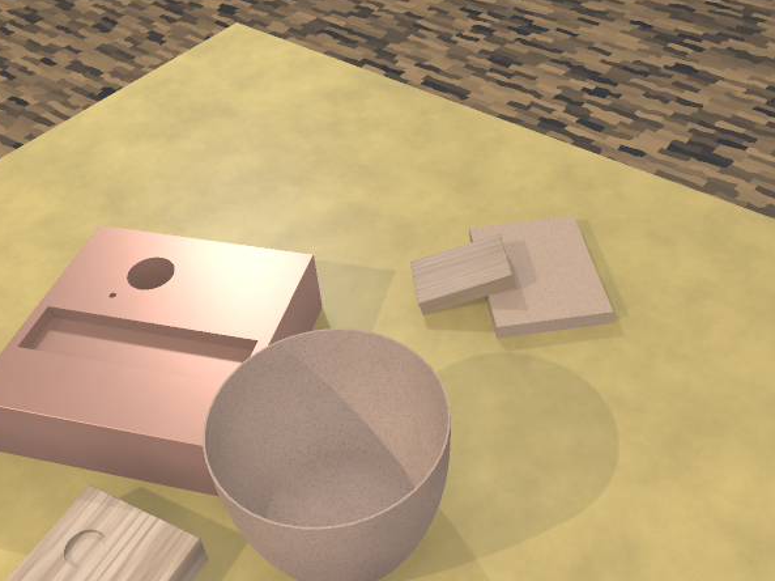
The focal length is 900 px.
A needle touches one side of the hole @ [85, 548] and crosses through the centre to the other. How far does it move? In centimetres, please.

2.4

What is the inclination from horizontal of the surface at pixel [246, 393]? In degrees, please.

87

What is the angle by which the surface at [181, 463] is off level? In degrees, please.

90

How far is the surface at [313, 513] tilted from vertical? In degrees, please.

90

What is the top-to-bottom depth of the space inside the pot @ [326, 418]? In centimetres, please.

9.6

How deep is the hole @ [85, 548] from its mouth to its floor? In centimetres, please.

0.3

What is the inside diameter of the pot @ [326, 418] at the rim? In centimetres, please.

13.4

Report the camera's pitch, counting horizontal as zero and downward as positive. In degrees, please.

44

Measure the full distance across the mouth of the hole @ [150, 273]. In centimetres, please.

3.5

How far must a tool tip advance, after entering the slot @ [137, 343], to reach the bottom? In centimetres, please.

1.1

